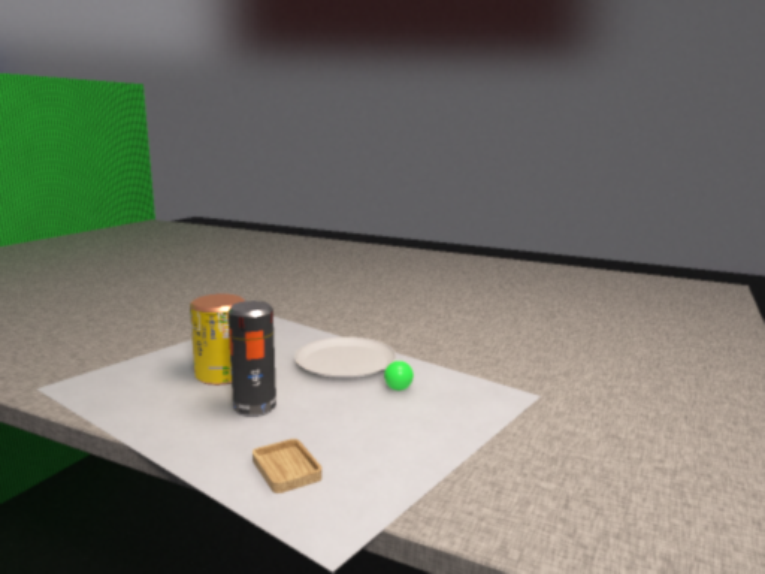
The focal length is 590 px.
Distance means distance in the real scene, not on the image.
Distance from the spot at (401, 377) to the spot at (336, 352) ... 172 millimetres
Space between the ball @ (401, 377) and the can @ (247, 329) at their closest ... 145 millimetres
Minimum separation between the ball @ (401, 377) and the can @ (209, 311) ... 193 millimetres
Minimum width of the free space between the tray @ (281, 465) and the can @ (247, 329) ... 82 millimetres
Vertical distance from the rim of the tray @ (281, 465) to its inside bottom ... 8 millimetres
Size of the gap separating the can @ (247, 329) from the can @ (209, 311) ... 56 millimetres
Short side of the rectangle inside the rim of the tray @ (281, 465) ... 46 millimetres
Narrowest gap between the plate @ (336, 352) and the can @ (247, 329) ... 81 millimetres
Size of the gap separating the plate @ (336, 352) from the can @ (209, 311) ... 66 millimetres
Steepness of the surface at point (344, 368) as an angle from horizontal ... 4°
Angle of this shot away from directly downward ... 74°
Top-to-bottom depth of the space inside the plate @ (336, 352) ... 10 millimetres
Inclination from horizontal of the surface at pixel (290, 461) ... 0°
